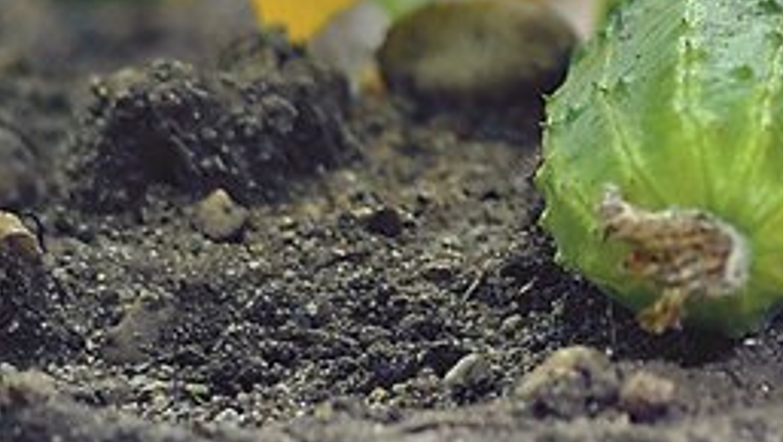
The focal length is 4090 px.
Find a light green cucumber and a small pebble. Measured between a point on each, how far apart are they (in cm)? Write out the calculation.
Light green cucumber: at (751, 99), depth ~ 46.7 cm
Small pebble: at (476, 53), depth ~ 56.1 cm
Difference across the image ~ 4.2 cm
Depth difference = 56.1 - 46.7 = 9.4 cm
Total distance = sqrt(difference across the image**2 + depth difference**2) = sqrt(4.2**2 + 9.4**2) = 10.3 cm
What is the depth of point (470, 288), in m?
0.495
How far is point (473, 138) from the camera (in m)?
0.551
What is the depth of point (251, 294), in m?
0.497
